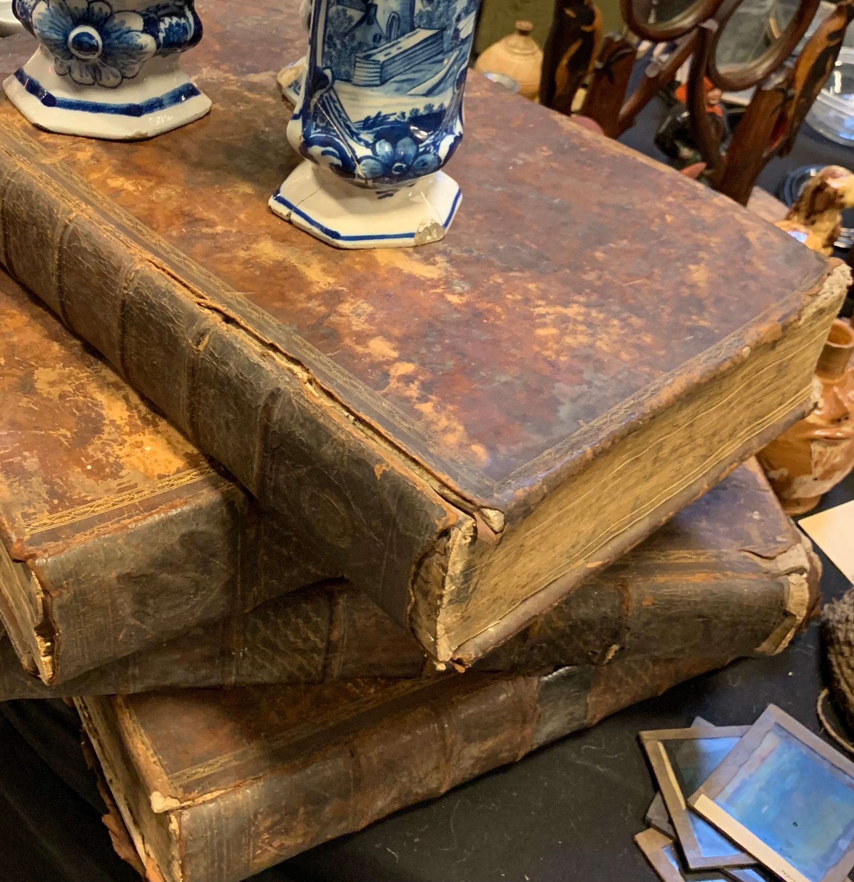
Give me the depth of the chipped ceramic foot located at (367, 210).
=> 78.4 centimetres
From the camera, how far is the tan stoneware bottle located at (515, 59)?
=> 136.7 centimetres
Camera distance of the small framed glass slide located at (683, 779)?
=> 88.4 centimetres
Out of point (694, 481) and point (851, 667), which is closer in?
=> point (694, 481)
Tell me if point (512, 370) is nearer to the camera than 170 centimetres. Reply YES or NO.
=> YES
the depth at point (329, 219)?
=> 78.2 centimetres
